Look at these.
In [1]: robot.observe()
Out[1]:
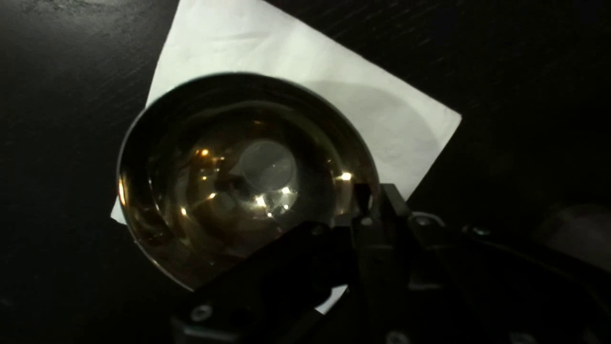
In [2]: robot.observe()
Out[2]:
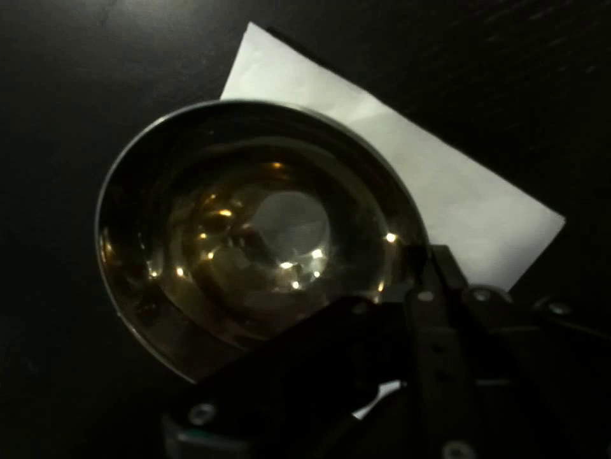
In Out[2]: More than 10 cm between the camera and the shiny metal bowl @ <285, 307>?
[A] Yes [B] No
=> [A] Yes
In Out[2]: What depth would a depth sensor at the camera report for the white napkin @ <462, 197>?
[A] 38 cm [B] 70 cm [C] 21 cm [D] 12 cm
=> [C] 21 cm
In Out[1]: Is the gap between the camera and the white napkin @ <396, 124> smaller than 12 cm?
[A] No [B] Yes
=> [A] No
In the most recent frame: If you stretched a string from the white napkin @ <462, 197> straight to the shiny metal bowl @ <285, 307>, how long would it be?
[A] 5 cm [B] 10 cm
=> [B] 10 cm
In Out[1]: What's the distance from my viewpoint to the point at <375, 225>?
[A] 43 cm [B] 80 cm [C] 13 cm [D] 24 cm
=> [C] 13 cm
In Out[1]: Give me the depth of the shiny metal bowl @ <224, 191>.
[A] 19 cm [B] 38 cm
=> [A] 19 cm
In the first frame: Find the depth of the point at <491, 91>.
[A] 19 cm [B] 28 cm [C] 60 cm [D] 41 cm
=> [A] 19 cm
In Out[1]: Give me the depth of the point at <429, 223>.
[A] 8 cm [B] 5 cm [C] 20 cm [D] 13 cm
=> [D] 13 cm
